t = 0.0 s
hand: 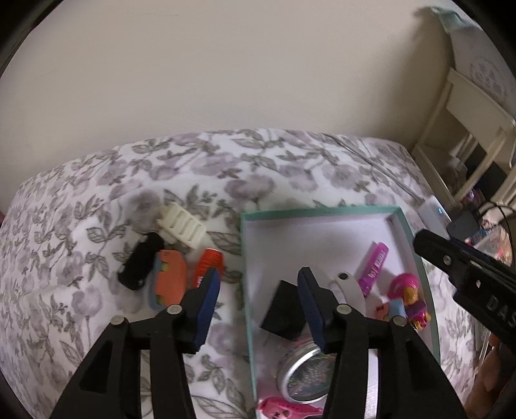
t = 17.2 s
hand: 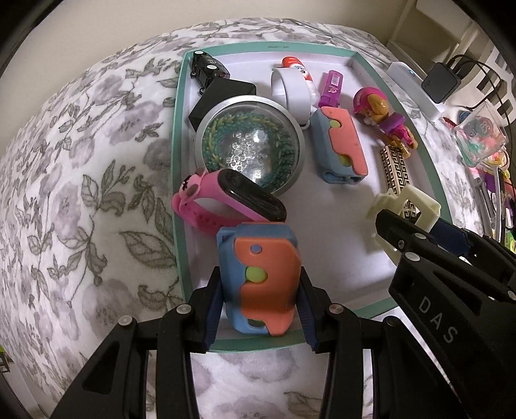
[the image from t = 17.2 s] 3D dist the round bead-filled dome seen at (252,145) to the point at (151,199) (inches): 4
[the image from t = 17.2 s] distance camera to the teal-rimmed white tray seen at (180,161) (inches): 5
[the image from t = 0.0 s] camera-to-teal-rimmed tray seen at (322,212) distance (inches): 9
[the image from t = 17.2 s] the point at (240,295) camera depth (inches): 4
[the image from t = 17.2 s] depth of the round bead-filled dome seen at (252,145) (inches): 5
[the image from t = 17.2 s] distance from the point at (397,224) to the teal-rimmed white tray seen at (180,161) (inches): 6
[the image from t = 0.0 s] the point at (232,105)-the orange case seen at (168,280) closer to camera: orange case seen at (168,280)
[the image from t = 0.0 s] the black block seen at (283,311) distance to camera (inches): 7
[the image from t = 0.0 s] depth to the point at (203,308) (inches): 3
